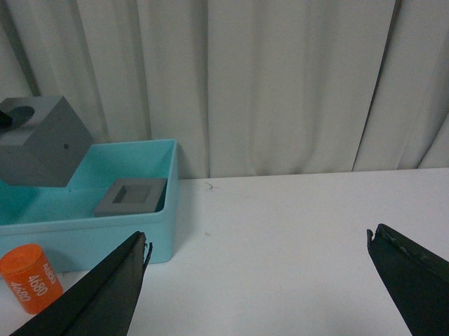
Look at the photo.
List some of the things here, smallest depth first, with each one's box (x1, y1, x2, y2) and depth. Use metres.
1. orange cylinder: [0, 244, 63, 314]; 0.317 m
2. gray block with hole: [94, 178, 167, 217]; 0.448 m
3. teal open box: [0, 140, 179, 272]; 0.577 m

